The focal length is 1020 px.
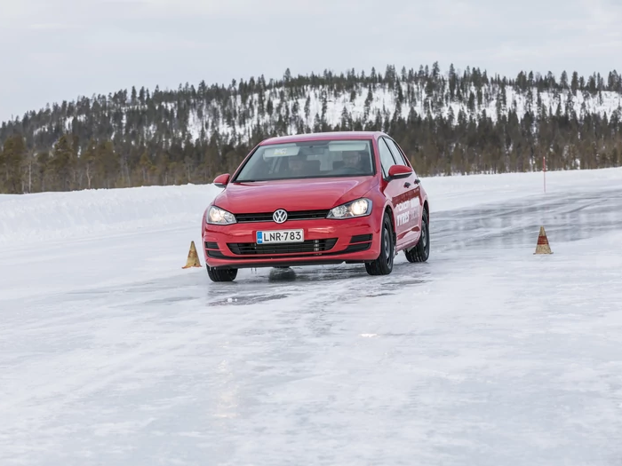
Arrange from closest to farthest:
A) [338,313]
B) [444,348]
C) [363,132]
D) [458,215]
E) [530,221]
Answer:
[444,348]
[338,313]
[363,132]
[530,221]
[458,215]

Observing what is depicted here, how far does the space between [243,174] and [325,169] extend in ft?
3.29

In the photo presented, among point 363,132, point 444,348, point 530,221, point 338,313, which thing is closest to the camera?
point 444,348

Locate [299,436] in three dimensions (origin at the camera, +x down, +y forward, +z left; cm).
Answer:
(89, 445, 5)

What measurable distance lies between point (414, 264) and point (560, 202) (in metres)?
17.5

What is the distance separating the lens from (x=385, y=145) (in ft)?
43.1

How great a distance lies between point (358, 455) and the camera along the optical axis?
409cm

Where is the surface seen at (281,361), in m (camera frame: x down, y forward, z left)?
(0.79, 6.24, 0.18)

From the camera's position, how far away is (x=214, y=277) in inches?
448

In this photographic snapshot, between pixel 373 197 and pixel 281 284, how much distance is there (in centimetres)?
138

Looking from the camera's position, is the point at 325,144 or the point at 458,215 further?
the point at 458,215

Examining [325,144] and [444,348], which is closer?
[444,348]

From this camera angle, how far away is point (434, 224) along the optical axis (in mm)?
21943

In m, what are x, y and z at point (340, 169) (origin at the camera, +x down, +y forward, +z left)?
(-0.75, 11.93, -0.35)

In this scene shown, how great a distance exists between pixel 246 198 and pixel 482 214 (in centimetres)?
1463

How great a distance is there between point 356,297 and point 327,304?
0.48 meters

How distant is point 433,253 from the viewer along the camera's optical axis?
574 inches

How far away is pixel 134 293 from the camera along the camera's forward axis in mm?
10517

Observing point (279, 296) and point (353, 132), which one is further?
point (353, 132)

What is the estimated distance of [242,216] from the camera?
10.9 m

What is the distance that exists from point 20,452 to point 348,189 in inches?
278

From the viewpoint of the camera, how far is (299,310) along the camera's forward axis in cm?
864

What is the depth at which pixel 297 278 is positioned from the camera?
11593 mm
